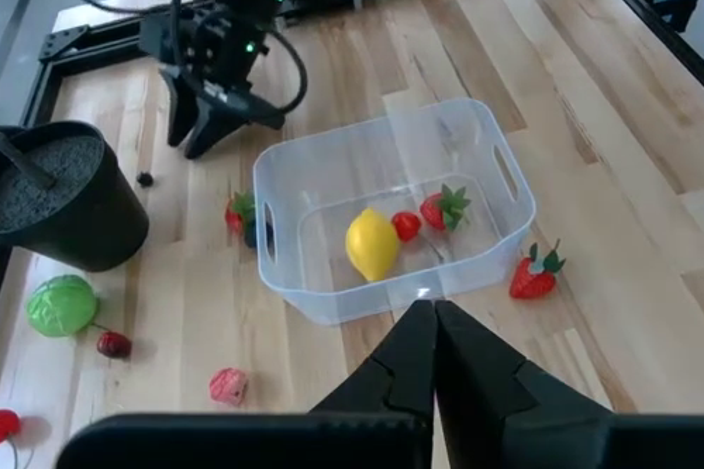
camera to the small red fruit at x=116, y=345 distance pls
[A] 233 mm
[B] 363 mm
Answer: B
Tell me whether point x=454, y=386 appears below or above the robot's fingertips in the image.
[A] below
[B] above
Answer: A
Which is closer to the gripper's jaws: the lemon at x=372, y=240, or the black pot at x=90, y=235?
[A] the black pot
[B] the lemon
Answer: B
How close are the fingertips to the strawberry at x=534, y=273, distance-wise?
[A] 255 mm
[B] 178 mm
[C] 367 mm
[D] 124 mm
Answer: A
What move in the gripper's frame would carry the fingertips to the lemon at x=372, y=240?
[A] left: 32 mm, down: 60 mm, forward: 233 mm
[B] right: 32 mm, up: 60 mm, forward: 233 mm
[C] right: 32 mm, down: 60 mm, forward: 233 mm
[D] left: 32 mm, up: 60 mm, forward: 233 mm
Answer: A
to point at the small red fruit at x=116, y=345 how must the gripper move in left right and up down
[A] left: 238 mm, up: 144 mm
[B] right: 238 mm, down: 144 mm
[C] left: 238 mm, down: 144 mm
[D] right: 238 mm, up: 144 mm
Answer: C
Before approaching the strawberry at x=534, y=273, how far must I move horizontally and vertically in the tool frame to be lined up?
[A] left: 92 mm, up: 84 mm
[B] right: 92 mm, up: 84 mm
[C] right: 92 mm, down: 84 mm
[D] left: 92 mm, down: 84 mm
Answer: C
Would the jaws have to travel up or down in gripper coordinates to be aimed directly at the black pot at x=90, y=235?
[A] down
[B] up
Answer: A
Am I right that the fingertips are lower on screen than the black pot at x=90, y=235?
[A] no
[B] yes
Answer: B
